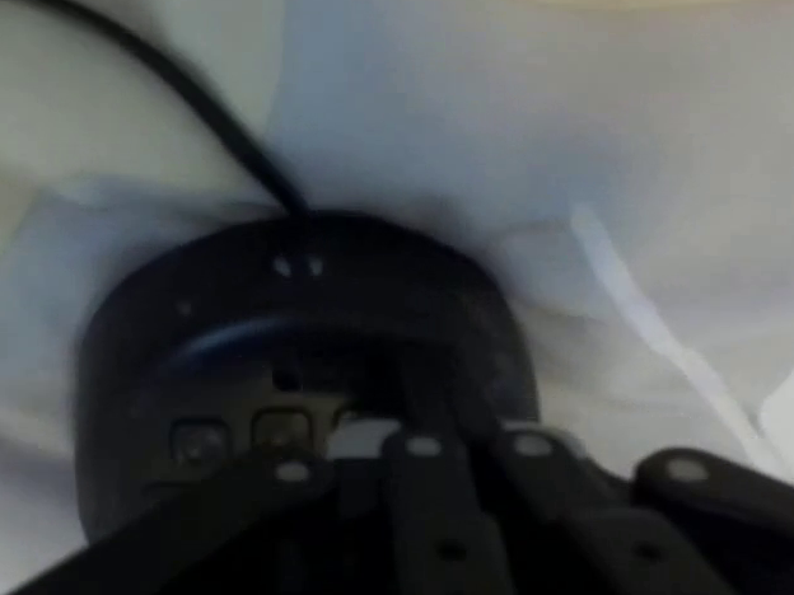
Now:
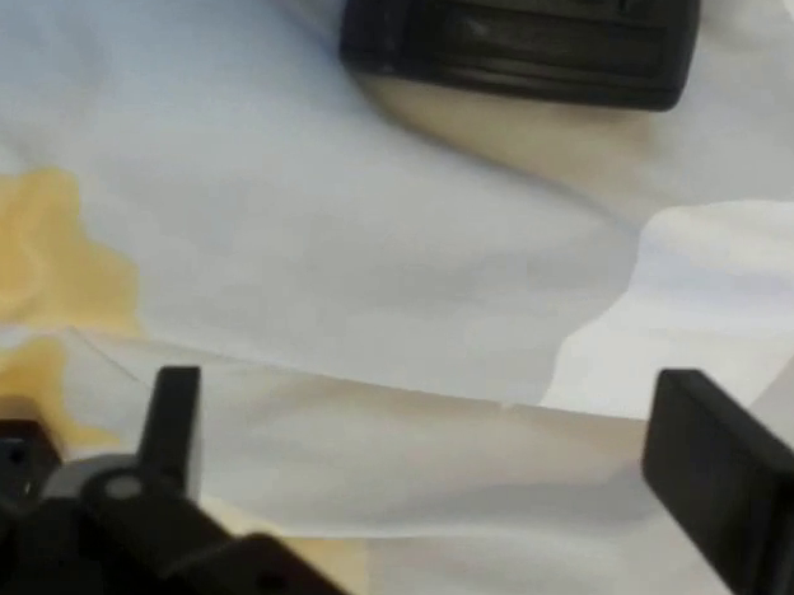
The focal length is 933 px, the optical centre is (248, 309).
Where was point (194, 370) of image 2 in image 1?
moved
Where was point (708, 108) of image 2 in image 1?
hidden
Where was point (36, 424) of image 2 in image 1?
out of view
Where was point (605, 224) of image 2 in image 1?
out of view
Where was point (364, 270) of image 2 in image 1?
out of view
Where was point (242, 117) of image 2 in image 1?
out of view
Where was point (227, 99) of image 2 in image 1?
out of view
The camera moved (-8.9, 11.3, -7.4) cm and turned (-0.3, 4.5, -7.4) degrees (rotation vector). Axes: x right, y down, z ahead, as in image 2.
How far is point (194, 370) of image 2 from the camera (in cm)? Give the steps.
Same point in image 1: it moved, so can't triangulate
Depth ≈ 15.3 cm
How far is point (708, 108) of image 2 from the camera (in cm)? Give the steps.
Same point in image 1: hidden, so can't triangulate
Depth ≈ 29.8 cm
